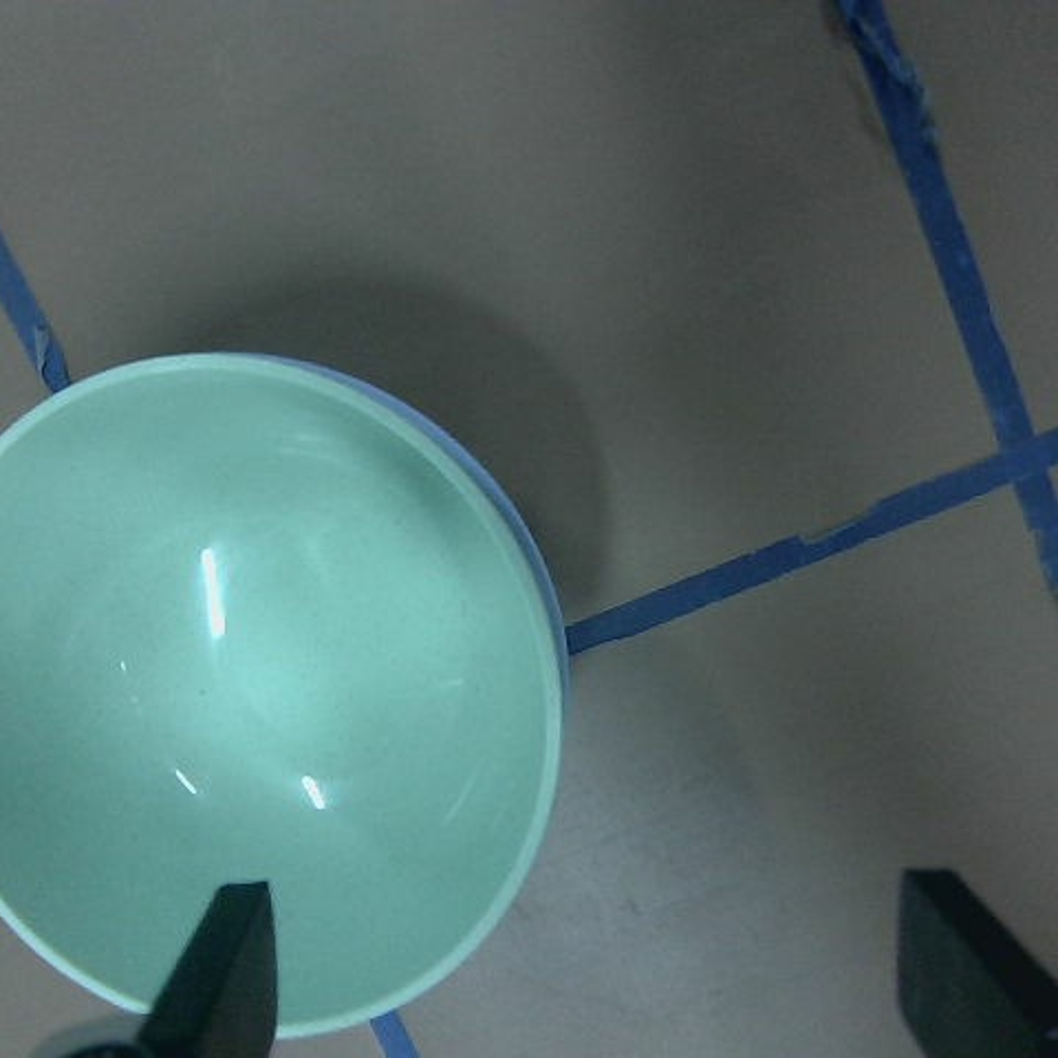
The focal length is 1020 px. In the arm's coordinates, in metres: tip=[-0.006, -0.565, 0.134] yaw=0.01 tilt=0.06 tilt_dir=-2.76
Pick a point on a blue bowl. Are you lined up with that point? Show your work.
Blue bowl: at (543, 596)
Going straight down, the gripper lands at: (574, 664)
Gap right in the image ≈ -0.007 m
Gap up in the image ≈ 0.035 m
Image right, in the arm's axes = (cos(yaw), sin(yaw)) = (cos(0.01), sin(0.01)) = (1.000, 0.010)
Image up, in the arm's axes = (-sin(yaw), cos(yaw)) = (-0.010, 1.000)
Move = gap right · image right + gap up · image up = -0.007 · (1.000, 0.010) + 0.035 · (-0.010, 1.000) = (-0.007, 0.035) m
Goal = tip + move = (-0.006, -0.565) + (-0.007, 0.035) = (-0.013, -0.530) m
Length of the move = √((-0.007)² + 0.035²) = 0.036 m
Lined up (within 0.02 m)? 0.036 ≥ 0.02, so no
